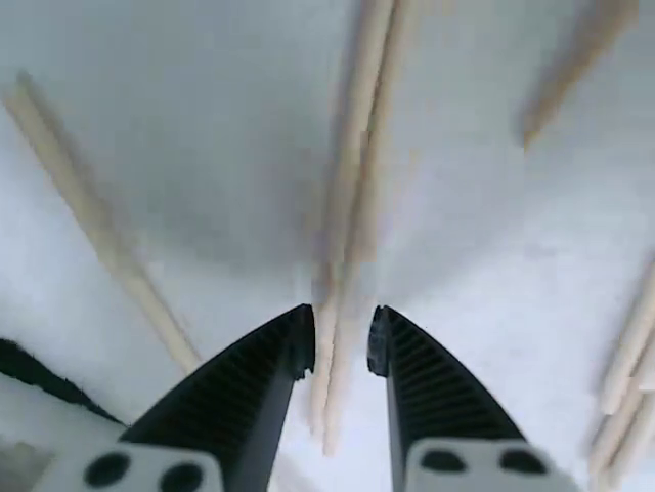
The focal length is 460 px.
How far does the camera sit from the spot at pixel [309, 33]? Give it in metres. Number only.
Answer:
0.116
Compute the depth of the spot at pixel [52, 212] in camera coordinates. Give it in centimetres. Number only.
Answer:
15.2
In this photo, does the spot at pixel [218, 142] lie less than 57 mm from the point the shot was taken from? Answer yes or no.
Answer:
no
